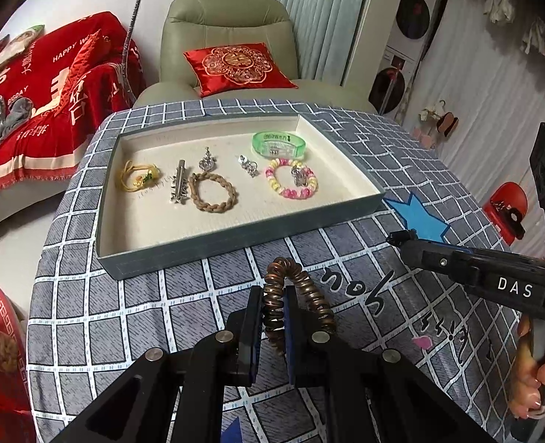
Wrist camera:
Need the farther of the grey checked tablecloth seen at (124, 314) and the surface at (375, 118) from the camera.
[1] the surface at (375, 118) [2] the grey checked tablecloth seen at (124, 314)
[1]
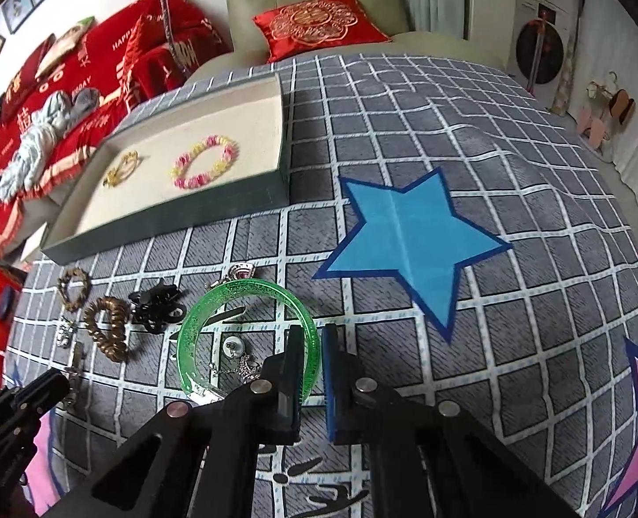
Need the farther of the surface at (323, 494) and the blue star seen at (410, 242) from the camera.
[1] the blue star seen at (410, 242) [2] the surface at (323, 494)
[1]
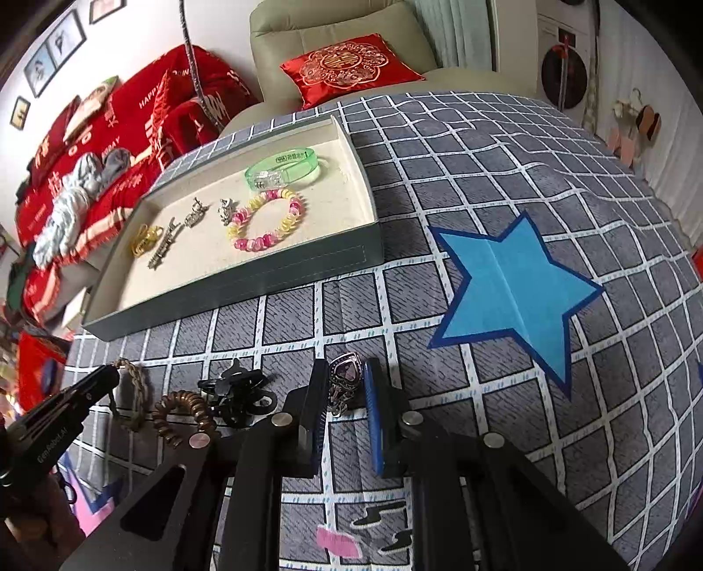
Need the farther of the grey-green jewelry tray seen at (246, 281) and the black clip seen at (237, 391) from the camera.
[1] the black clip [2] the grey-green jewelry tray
[2]
